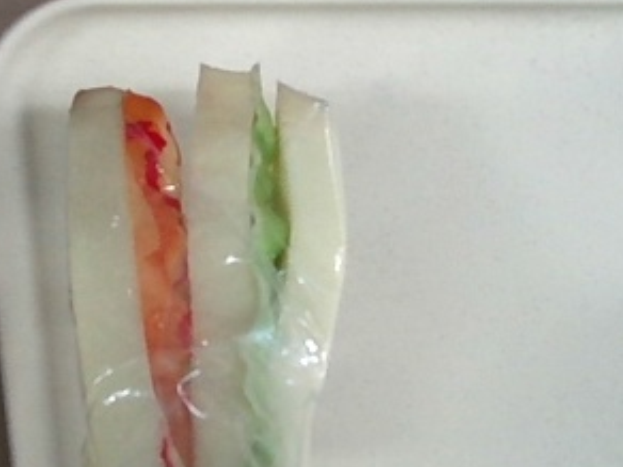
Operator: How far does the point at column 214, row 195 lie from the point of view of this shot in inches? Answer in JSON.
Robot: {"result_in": 5.3}
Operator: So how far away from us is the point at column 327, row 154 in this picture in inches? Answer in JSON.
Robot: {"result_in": 5.6}
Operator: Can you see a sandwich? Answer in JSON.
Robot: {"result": true}
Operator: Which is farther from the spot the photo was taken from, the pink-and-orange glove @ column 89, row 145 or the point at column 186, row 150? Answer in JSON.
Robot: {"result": null}
